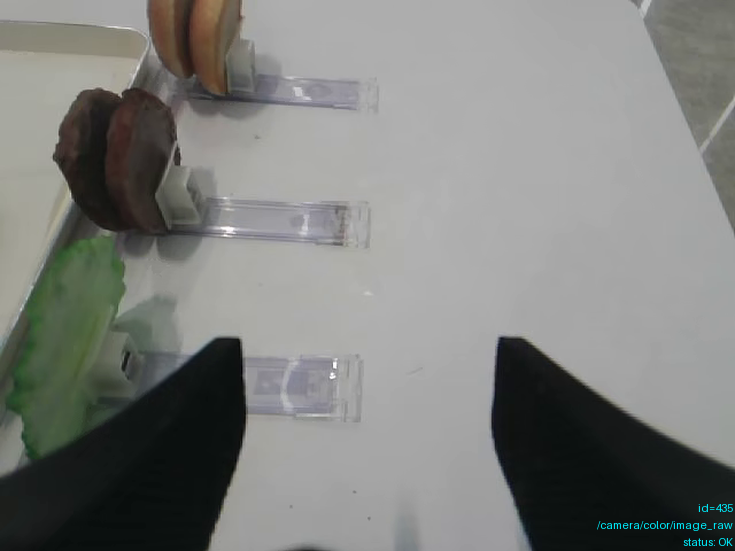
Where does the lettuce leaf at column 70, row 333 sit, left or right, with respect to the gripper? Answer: left
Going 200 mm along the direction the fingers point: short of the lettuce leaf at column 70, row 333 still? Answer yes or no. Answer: no
